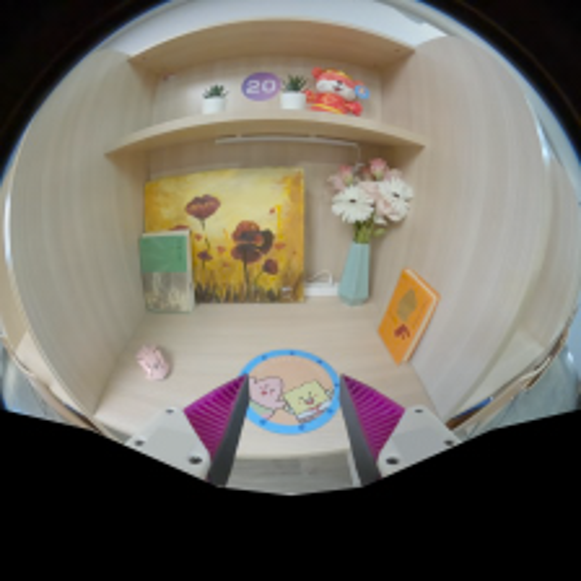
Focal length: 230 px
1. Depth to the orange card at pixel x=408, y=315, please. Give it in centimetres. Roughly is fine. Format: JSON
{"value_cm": 46}
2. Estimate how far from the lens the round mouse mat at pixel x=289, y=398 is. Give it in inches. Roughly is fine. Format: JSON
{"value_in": 16}
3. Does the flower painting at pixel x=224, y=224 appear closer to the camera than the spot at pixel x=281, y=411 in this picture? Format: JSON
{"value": false}
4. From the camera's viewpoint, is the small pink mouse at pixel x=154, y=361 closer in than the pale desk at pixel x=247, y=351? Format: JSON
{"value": true}
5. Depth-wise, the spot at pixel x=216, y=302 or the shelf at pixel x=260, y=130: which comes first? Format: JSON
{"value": "shelf at pixel x=260, y=130"}
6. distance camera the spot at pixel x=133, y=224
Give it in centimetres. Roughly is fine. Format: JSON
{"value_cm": 52}
